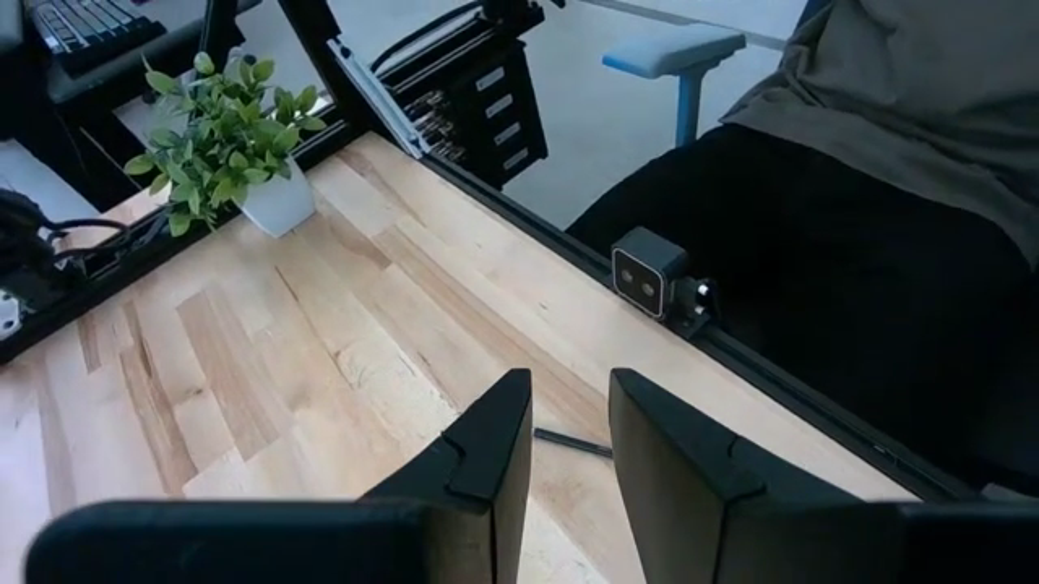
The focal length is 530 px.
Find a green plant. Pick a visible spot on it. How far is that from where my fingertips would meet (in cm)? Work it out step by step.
Where the fingertips would meet: pixel (572, 389), depth ≈ 11.0 cm
Green plant: pixel (232, 146), depth ≈ 43.7 cm
Forward = object depth − fingertip depth = 43.7 − 11.0 = 32.7 cm
Right of the fingertips ≈ -25.4 cm
Down from the fingertips ≈ -14.5 cm
Straight-line distance = √(forward² + right² + down²) = √(32.7² + (-25.4)² + (-14.5)²) = 43.9 cm
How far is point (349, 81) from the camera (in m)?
0.567
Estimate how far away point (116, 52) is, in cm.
80.3
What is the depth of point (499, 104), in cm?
70.0
